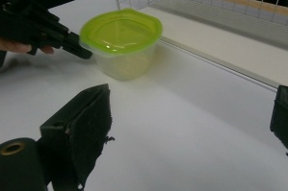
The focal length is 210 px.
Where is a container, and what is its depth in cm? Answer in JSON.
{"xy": [121, 40], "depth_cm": 31.3}
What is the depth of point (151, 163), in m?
0.205
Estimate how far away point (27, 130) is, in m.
0.241
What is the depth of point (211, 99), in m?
0.265
